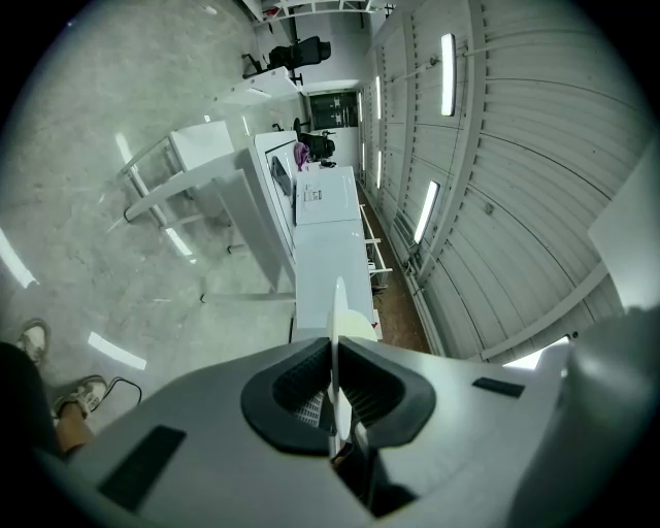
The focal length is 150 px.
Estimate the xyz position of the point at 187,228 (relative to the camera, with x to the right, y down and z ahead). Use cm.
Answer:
(-94.8, -22.5, 80.1)

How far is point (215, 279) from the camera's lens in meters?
1.04

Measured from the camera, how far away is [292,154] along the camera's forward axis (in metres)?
0.62

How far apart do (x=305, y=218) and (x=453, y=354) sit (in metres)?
3.49

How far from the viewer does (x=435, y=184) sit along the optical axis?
1978 millimetres

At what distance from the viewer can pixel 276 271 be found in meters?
0.89

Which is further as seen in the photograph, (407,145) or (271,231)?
(407,145)

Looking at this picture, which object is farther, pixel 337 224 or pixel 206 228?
pixel 206 228

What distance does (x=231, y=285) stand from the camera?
48.67 inches

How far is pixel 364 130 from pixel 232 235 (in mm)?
4984

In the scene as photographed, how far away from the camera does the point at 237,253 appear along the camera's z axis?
1.37 metres

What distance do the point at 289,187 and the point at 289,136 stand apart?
31.1 cm

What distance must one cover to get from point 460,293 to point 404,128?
3.59 meters

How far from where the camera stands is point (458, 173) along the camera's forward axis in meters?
1.62

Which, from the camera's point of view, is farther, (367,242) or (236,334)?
(367,242)

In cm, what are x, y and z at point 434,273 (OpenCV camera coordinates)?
(218.7, 23.8, 295.3)

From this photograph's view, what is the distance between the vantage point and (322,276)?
0.50 metres

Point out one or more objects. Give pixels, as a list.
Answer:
- plate [337, 302]
